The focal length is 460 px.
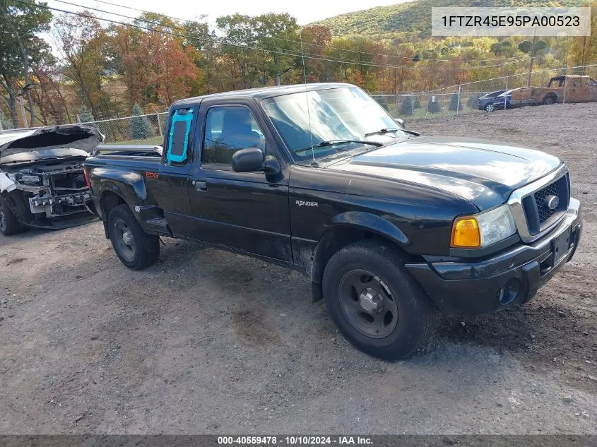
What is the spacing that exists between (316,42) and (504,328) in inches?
1627

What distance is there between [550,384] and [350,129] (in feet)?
8.36

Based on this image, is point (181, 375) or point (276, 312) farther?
point (276, 312)

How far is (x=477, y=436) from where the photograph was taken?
8.52 feet

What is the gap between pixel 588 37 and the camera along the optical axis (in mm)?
36250

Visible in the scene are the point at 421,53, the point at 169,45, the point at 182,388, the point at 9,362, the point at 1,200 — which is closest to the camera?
the point at 182,388

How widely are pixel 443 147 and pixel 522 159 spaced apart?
0.62 meters

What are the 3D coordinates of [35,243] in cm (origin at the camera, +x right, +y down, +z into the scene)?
(-456, 34, 795)

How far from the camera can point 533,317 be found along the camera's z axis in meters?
3.71

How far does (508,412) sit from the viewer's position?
2.76 metres

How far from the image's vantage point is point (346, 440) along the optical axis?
2705 millimetres

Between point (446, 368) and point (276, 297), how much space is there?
1.97 m

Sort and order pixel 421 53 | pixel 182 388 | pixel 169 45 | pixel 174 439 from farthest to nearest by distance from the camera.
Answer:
pixel 421 53, pixel 169 45, pixel 182 388, pixel 174 439

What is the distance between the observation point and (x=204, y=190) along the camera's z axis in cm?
444

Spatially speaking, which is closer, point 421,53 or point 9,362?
point 9,362

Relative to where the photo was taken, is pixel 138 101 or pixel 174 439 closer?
pixel 174 439

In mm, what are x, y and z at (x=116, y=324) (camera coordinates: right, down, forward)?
(-1797, 1000, 4531)

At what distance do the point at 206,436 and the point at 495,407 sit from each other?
180 cm

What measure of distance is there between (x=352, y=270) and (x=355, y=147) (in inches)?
48.2

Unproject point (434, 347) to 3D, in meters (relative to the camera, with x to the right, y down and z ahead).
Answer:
(1.03, 0.93, 3.46)

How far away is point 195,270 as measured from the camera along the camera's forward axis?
5.70m

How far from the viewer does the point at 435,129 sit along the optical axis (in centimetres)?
1809

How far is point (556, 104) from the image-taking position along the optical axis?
2284 centimetres
